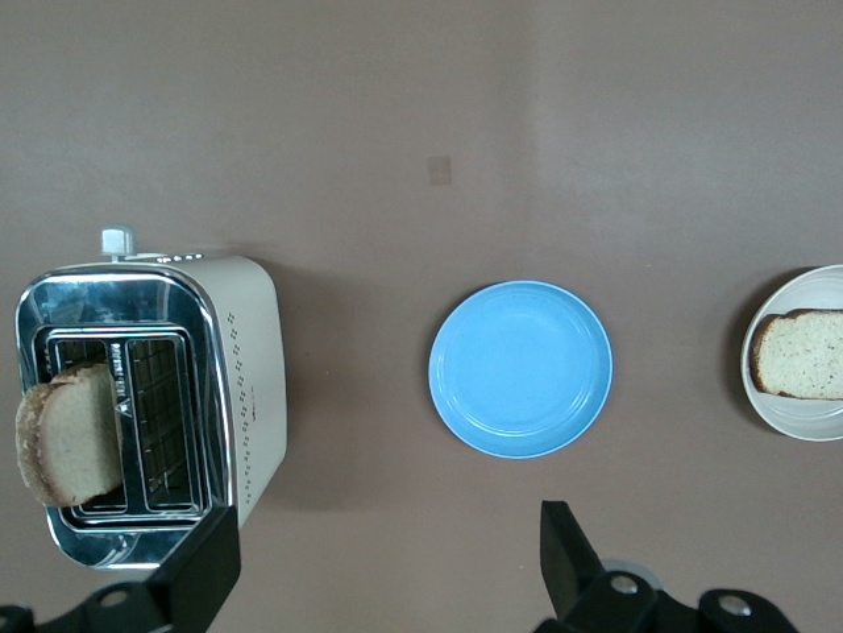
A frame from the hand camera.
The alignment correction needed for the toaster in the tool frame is 16.9 centimetres to the left and 3.9 centimetres up.
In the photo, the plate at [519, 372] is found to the right of the gripper.
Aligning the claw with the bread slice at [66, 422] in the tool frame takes 24.8 centimetres to the left and 2.7 centimetres down.
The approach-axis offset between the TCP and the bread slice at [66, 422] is 19.7 centimetres.
